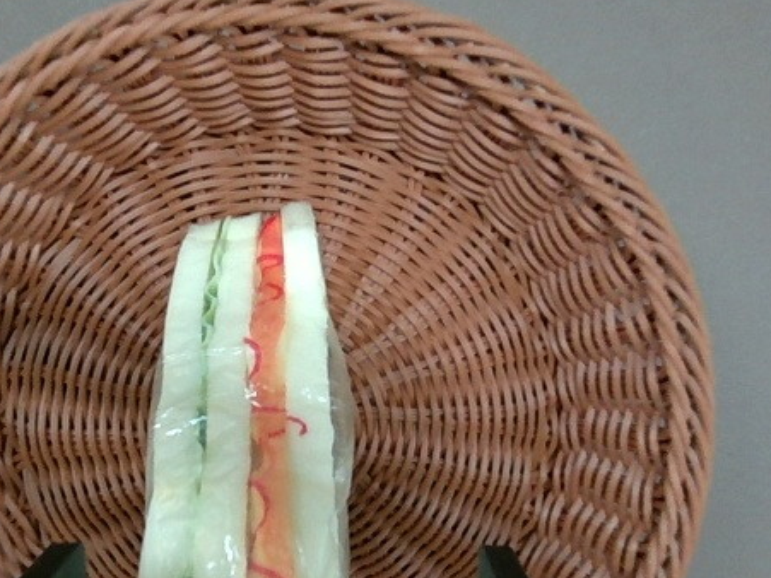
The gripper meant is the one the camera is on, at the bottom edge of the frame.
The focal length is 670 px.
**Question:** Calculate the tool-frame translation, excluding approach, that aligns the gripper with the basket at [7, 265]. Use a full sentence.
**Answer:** Aligning the claw with the basket at [7, 265] in the gripper's frame takes 10.9 centimetres to the left and 6.7 centimetres up.

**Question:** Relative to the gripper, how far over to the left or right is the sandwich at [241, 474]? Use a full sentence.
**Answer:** The left/right gap between the gripper fingers and the sandwich at [241, 474] measures 1.1 centimetres to the left.

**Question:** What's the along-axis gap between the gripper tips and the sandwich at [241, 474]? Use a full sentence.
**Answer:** Counting only the direction the gripper points, the sandwich at [241, 474] is ahead of the jaw tips by 0.6 centimetres.

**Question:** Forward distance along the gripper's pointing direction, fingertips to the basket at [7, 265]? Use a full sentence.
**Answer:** To be level with the basket at [7, 265], the gripper must still advance 9.4 centimetres.

